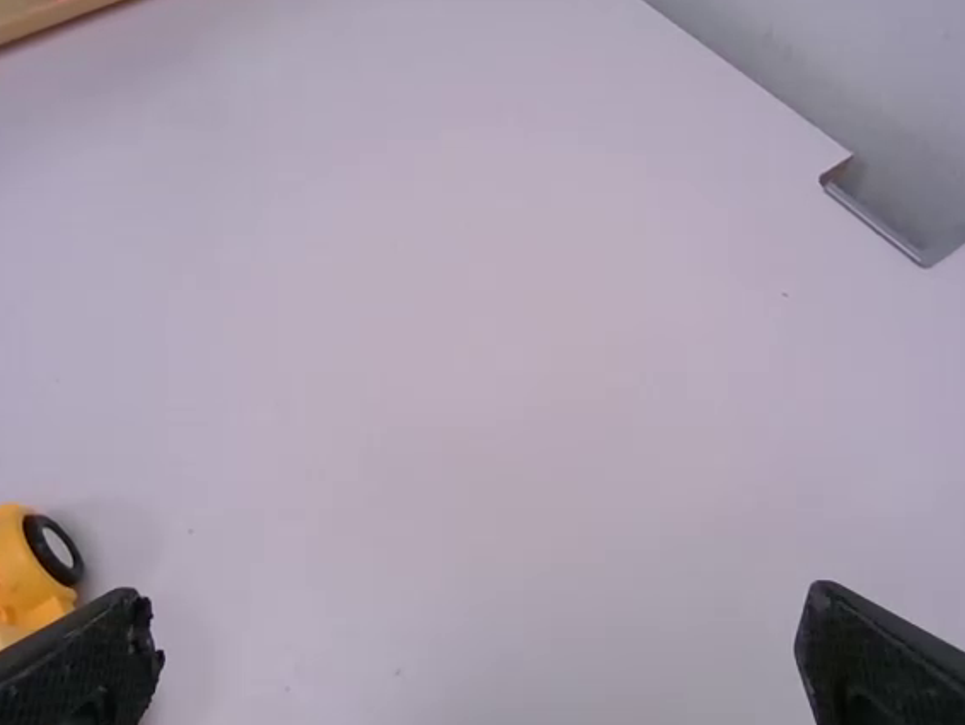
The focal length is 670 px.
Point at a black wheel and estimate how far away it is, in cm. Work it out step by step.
Pixel: (53, 546)
Edges: (23, 518), (81, 576)
Size in pixels = √((81 − 23)² + (576 − 518)²) = 82 px
Actual size ≈ 2.7 cm
Depth = focal length × actual size / size in pixels = 670 × 2.7 / 82 = 22.1 cm
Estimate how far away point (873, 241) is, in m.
0.302
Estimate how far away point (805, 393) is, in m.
0.265
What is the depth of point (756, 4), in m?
0.357
